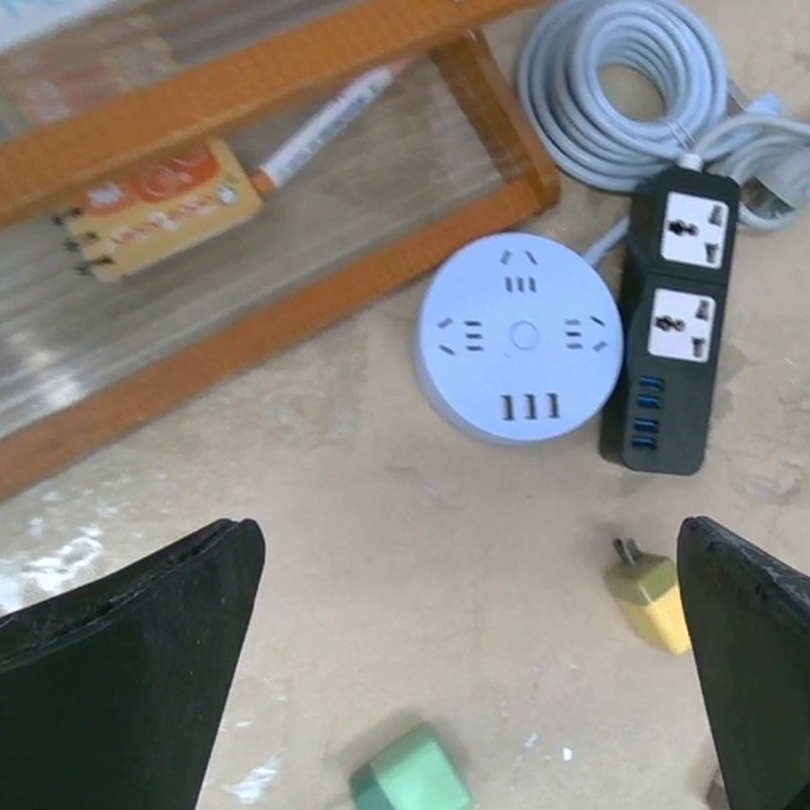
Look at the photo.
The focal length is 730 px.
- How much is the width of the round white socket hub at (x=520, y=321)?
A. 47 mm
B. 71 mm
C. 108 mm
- C
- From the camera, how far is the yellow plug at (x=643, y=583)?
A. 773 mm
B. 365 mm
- B
